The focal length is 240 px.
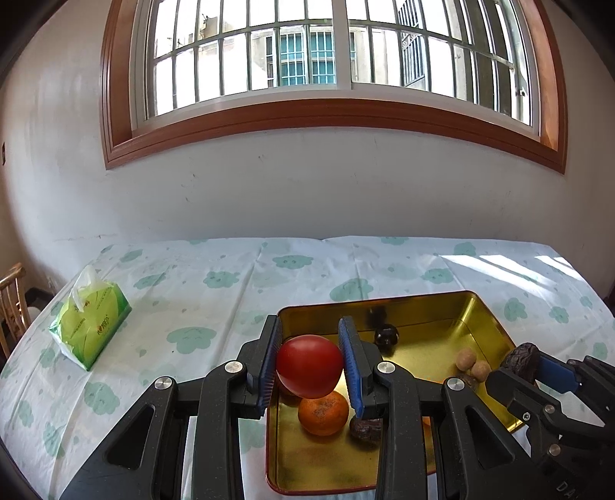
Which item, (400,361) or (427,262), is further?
(427,262)

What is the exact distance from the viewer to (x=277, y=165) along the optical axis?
52.6 centimetres

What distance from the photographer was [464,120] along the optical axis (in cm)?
40.4

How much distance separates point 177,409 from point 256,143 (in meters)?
0.55

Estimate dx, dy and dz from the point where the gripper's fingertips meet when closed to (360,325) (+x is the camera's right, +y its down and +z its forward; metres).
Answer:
(0.058, 0.039, 0.126)

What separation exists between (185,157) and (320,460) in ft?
2.21

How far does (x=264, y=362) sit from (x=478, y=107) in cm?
80.6

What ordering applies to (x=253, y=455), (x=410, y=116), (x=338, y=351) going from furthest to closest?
(x=410, y=116) > (x=253, y=455) > (x=338, y=351)

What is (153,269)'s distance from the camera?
39.6 centimetres

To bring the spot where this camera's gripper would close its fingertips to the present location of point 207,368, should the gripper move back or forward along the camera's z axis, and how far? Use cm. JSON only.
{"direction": "forward", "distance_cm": 9.1}

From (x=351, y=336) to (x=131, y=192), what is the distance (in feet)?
2.63

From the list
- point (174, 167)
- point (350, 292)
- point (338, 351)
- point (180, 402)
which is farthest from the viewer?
point (174, 167)

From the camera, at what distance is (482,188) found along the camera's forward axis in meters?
0.49

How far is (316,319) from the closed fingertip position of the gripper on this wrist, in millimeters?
118

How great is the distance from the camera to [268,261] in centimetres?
40.4

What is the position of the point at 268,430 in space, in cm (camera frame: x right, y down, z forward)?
(-2.7, 11.5, 12.9)

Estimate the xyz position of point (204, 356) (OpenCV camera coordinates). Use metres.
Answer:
(-0.119, 0.109, 0.236)

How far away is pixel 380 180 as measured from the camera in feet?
1.71

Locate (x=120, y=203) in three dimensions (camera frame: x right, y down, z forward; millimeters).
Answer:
(-645, -197, 602)

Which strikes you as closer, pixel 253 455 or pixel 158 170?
pixel 253 455

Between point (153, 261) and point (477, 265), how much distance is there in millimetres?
646

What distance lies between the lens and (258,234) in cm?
62.1

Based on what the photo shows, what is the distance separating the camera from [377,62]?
0.53 meters

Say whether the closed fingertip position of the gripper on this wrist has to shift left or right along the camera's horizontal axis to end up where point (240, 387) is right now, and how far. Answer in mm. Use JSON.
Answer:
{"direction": "left", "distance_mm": 24}

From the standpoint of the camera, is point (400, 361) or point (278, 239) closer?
point (400, 361)

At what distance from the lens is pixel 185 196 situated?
1.907 ft

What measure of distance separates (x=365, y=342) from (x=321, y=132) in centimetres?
50.2
